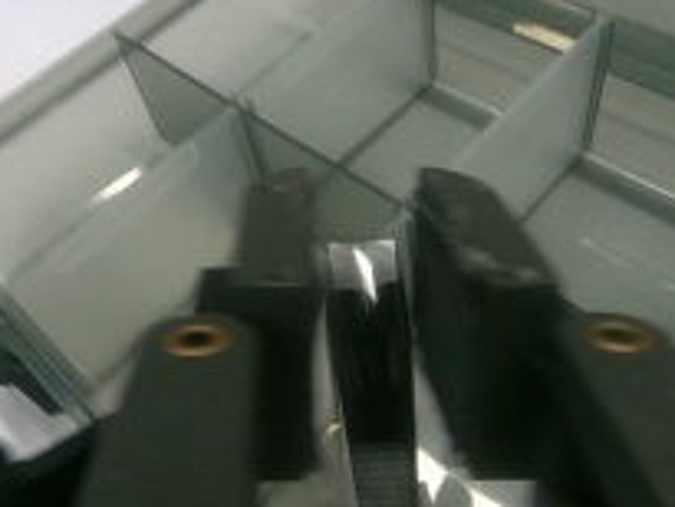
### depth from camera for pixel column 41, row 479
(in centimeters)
6.2 cm.

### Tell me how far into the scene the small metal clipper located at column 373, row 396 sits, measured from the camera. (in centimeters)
9.2 cm.

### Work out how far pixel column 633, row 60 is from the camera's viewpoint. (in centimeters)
15.3 cm.

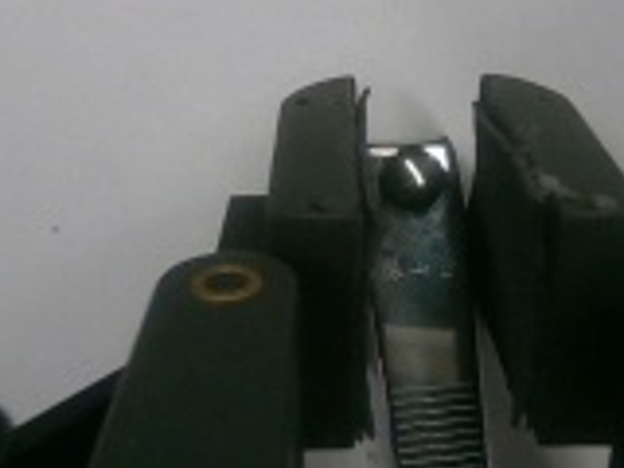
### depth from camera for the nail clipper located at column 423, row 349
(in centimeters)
8.6 cm.

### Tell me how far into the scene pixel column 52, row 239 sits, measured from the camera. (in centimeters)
11.4 cm.

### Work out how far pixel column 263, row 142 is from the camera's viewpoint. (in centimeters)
11.7 cm.

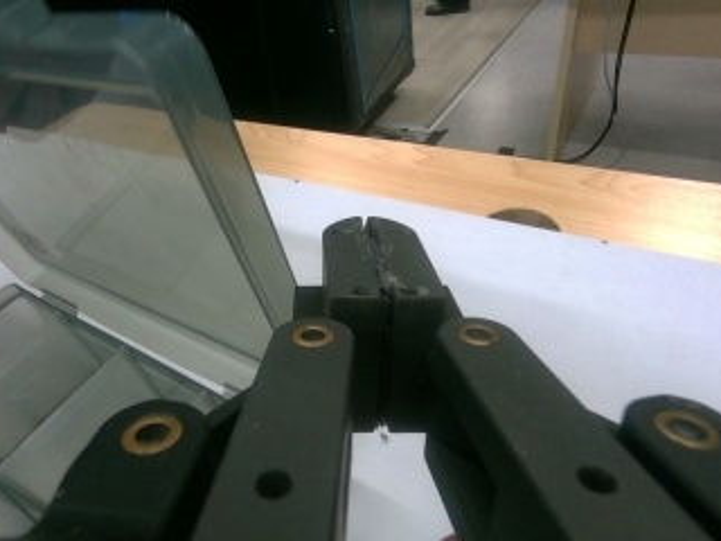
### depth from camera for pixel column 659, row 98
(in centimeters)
174.9 cm.

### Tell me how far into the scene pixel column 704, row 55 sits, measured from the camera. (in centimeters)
118.7 cm.

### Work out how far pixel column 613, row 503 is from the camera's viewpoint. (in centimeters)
4.8 cm.

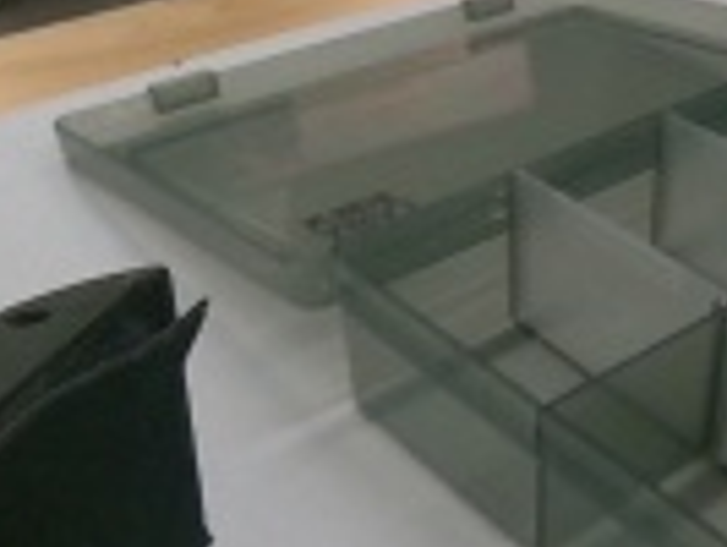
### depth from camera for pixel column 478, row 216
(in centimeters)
26.2 cm.

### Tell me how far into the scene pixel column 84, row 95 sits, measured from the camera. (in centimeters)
40.0 cm.

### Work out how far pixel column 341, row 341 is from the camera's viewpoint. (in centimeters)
28.8 cm.

